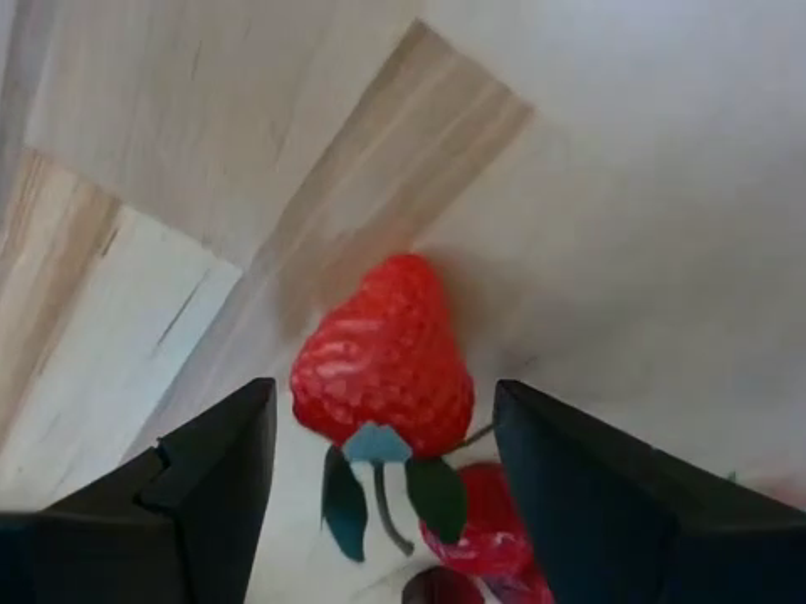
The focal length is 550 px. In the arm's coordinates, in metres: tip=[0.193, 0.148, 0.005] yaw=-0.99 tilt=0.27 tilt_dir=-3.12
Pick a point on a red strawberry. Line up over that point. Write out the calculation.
Red strawberry: at (382, 363)
Spot straight below the gripper: (387, 402)
Gap right in the image ≈ -0.002 m
Gap up in the image ≈ 0.018 m
Image right, in the arm's axes = (cos(yaw), sin(yaw)) = (cos(-0.99), sin(-0.99)) = (0.549, -0.836)
Image up, in the arm's axes = (-sin(yaw), cos(yaw)) = (0.836, 0.549)
Move = gap right × image right + gap up × image up = -0.002 × (0.549, -0.836) + 0.018 × (0.836, 0.549) = (0.014, 0.012) m
Goal = tip + move = (0.193, 0.148) + (0.014, 0.012) = (0.207, 0.160) m
Distance to move = √(0.014² + 0.012²) = 0.018 m
Lined up before moving (within 0.02 m)? 0.018 < 0.02, so yes
